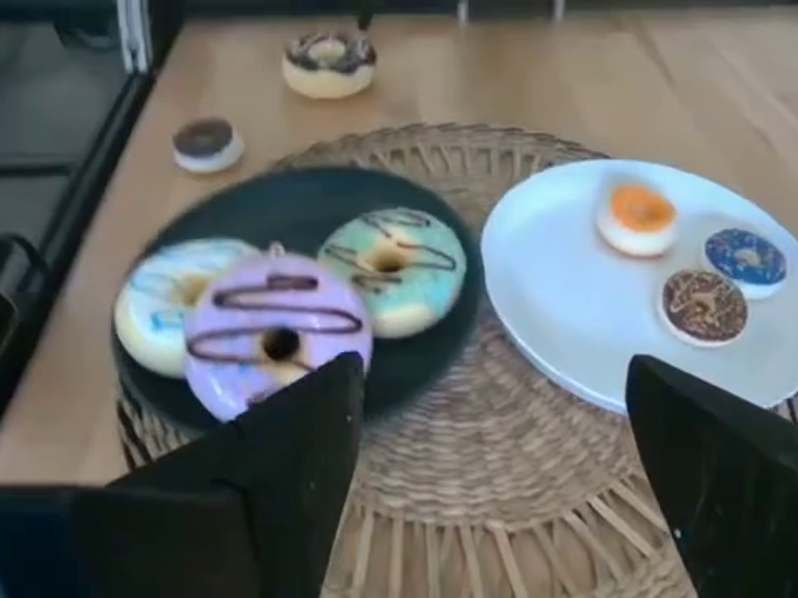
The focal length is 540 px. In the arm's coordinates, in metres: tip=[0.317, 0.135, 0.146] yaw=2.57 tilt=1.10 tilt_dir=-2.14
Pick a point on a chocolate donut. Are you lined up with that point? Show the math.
Chocolate donut: pixel (328, 62)
Spot straight below the gripper: (481, 592)
Offset right in the image ≈ -0.117 m
Offset up in the image ≈ 0.394 m
Image right, in the arm's axes = (cos(yaw), sin(yaw)) = (cos(2.57), sin(2.57)) = (-0.841, 0.541)
Image up, in the arm's axes = (-sin(yaw), cos(yaw)) = (-0.541, -0.841)
Move = offset right × image right + offset up × image up = -0.117 × (-0.841, 0.541) + 0.394 × (-0.541, -0.841) = (-0.115, -0.395) m
Goal = tip + move = (0.317, 0.135) + (-0.115, -0.395) = (0.202, -0.260) m
Length of the move = √((-0.115)² + (-0.395)²) = 0.411 m
Lined up (within 0.02 m)? 0.411 ≥ 0.02, so no
